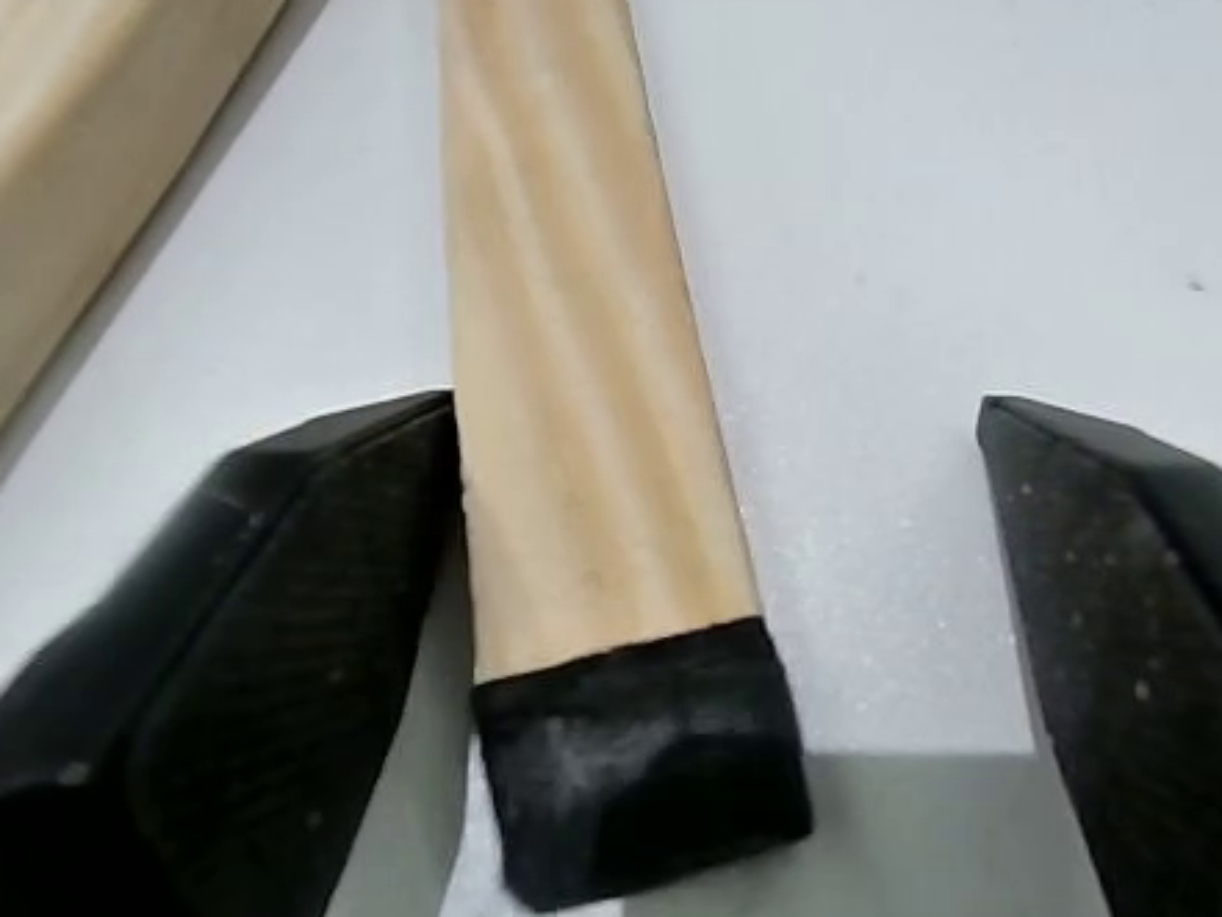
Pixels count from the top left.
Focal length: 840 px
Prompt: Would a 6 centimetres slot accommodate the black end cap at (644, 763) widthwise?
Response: yes

